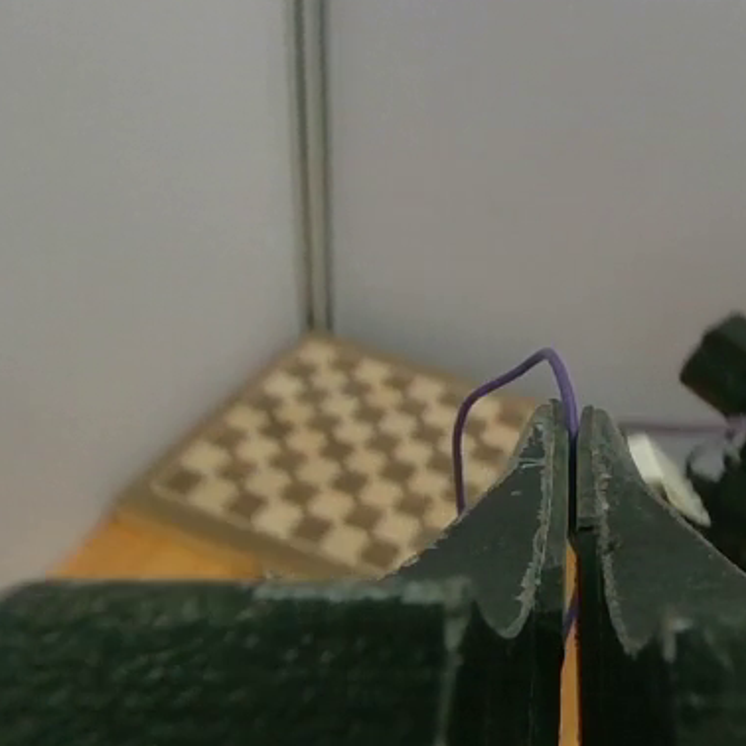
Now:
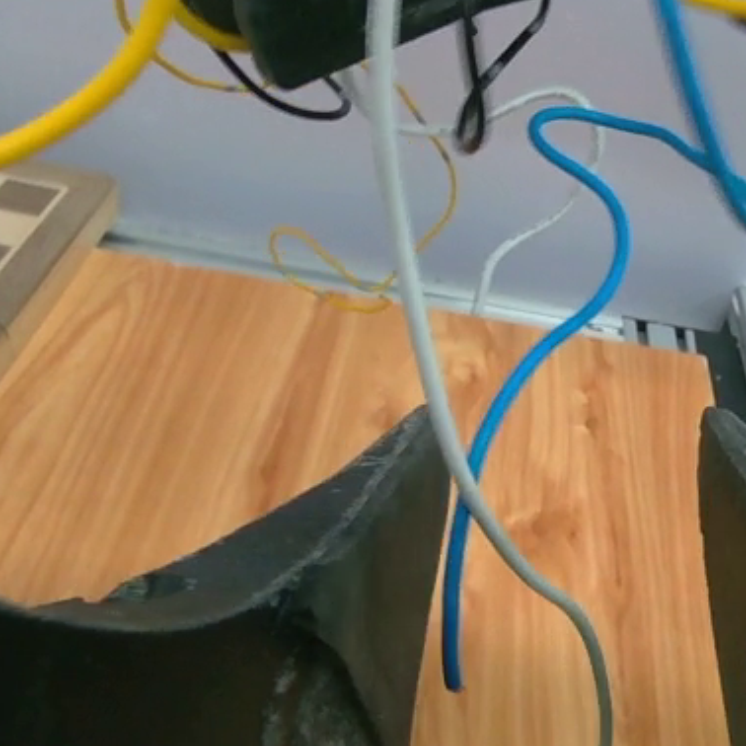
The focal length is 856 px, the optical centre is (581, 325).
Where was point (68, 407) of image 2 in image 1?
hidden
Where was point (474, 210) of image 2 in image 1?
out of view
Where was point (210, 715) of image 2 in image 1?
on the gripper
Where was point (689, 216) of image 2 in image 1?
out of view
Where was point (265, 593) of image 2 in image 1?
on the gripper
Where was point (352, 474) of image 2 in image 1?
on the gripper
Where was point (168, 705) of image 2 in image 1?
on the gripper
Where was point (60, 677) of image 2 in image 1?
on the gripper
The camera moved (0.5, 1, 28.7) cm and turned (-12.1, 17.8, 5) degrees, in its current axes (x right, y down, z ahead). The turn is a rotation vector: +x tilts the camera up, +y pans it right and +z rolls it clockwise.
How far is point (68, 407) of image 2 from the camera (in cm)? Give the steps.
In image 1: hidden, so can't triangulate
Estimated depth ≈ 43.1 cm
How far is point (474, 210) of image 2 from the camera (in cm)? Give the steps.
In image 1: out of view, so can't triangulate
Estimated depth ≈ 60.3 cm
